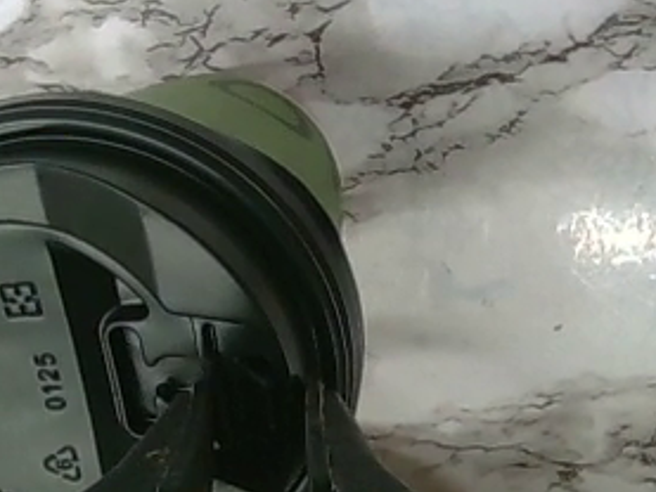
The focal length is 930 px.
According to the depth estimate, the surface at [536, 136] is 10 inches from the camera.
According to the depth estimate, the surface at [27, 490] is 6 inches from the camera.
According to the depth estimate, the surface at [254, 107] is 8 inches from the camera.
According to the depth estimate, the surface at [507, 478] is 11 inches from the camera.
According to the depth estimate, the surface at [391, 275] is 11 inches from the camera.
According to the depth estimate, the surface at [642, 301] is 10 inches from the camera.
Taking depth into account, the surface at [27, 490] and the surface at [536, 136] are 6 inches apart.
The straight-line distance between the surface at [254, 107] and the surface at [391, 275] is 3 inches.
